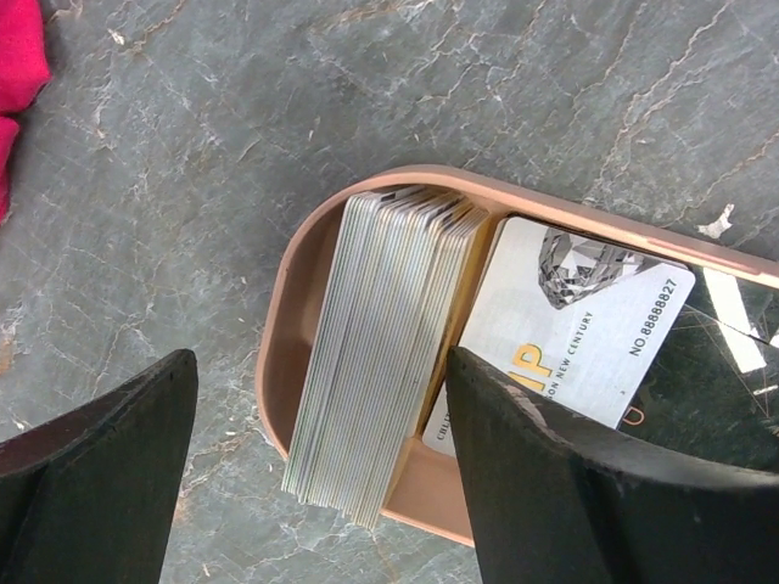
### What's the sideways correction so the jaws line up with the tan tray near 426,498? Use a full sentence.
The side-to-side move that centers the gripper on the tan tray near 426,498 is 33 mm right.

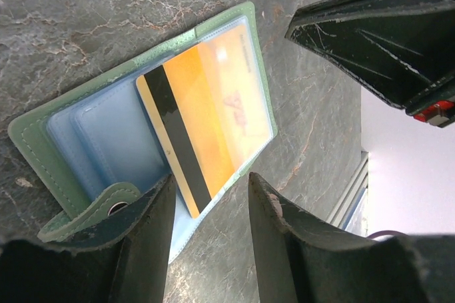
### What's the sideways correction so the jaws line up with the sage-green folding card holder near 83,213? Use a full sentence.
The side-to-side move that centers the gripper on the sage-green folding card holder near 83,213 is 53 mm left.

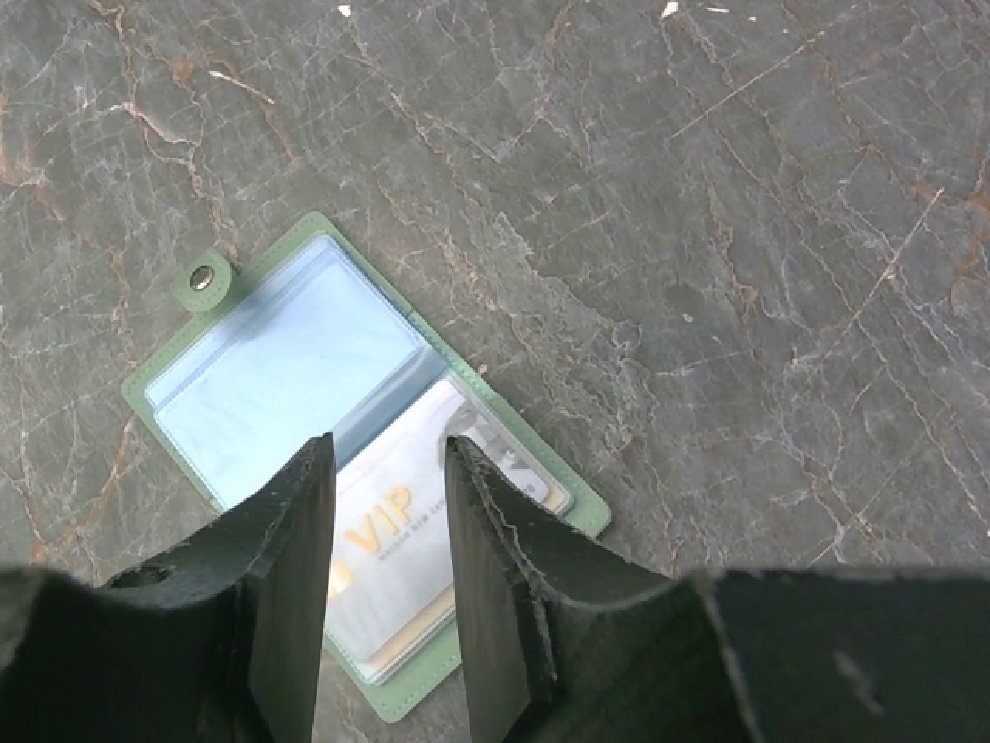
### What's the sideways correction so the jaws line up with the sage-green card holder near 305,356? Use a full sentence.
The side-to-side move that centers the gripper on the sage-green card holder near 305,356 is 31 mm left.

